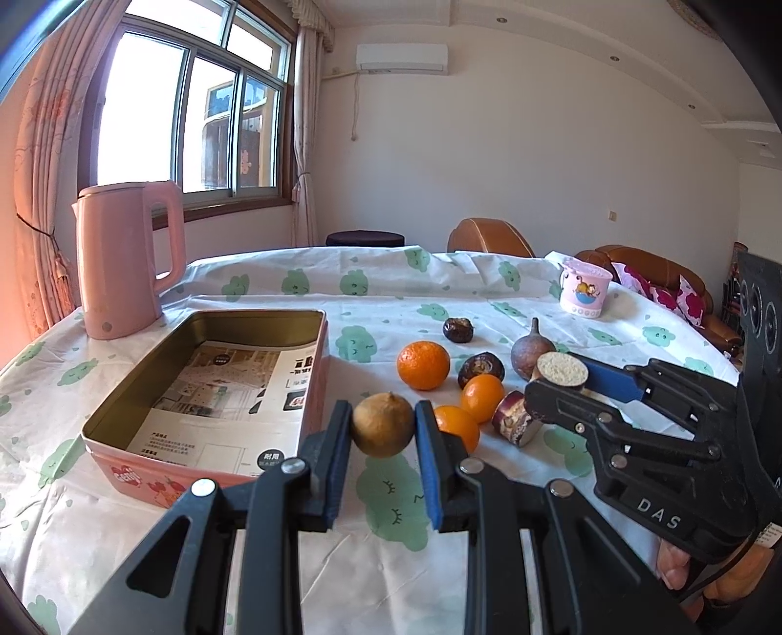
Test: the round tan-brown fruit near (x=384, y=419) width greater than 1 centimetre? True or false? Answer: True
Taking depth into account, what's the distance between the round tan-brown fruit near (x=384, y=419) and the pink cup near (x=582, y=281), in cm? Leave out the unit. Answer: 48.1
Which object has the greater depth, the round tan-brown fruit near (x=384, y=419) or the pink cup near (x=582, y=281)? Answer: pink cup
